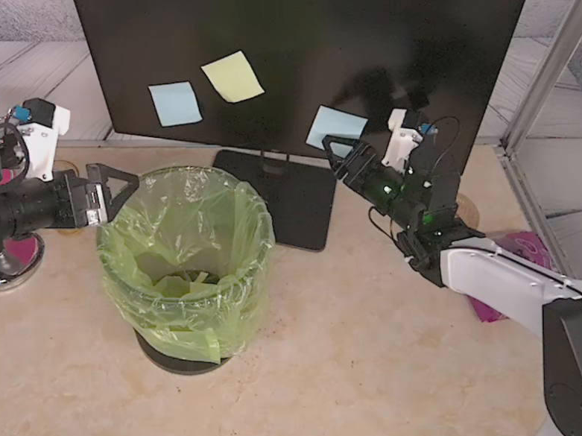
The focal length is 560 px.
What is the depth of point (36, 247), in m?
1.04
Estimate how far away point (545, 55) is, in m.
1.09
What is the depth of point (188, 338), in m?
0.71
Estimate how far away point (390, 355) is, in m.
0.92
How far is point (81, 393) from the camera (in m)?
0.89
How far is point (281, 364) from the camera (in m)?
0.91
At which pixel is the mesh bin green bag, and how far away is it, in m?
(185, 250), 0.892 m
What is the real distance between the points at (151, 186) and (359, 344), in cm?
44.1
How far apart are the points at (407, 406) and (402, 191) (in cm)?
36.1
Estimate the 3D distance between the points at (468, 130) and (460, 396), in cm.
41.3
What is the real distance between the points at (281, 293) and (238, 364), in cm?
15.2
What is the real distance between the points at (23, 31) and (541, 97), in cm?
103.0
